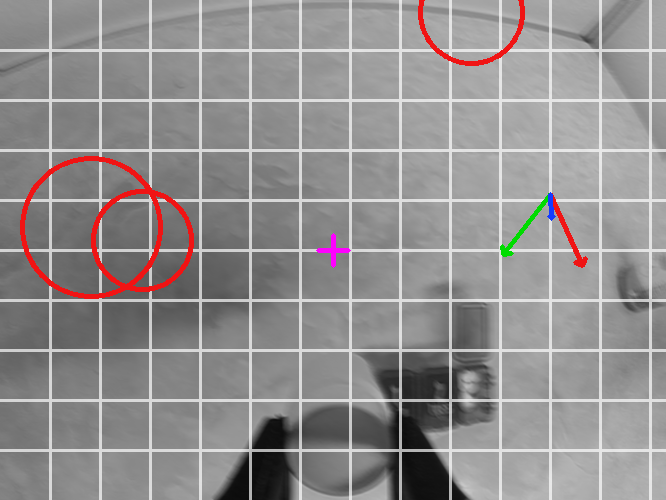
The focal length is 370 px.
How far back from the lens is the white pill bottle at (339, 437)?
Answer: 3.3 in.
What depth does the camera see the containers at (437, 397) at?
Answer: I'd say 8.4 in.
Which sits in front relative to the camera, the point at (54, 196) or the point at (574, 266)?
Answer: Closer: the point at (54, 196)
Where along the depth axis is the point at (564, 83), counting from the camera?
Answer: The point at (564, 83) sits about 16.5 in away.
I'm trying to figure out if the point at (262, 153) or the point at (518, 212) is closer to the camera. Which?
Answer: Looks like the point at (262, 153).
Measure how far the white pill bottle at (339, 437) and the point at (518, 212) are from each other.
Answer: approx 11.5 in
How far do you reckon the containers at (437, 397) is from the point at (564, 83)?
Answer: The distance is about 18.7 in.
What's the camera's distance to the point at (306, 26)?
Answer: Somewhere near 12.9 in.
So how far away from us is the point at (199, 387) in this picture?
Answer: The camera is 8.1 in from the point at (199, 387).
